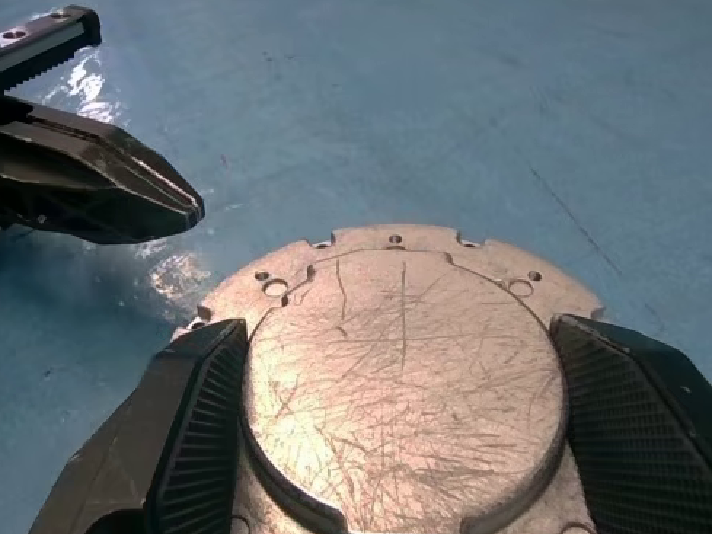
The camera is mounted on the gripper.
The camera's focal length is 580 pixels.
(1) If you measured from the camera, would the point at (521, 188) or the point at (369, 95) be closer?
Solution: the point at (521, 188)
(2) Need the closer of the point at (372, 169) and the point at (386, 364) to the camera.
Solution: the point at (386, 364)
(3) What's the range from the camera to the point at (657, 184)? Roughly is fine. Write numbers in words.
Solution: twenty-three centimetres
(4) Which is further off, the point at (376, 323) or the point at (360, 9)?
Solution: the point at (360, 9)
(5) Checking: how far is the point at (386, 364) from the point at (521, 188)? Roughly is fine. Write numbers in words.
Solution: fifteen centimetres
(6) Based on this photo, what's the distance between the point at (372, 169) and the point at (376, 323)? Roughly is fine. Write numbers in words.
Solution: fourteen centimetres
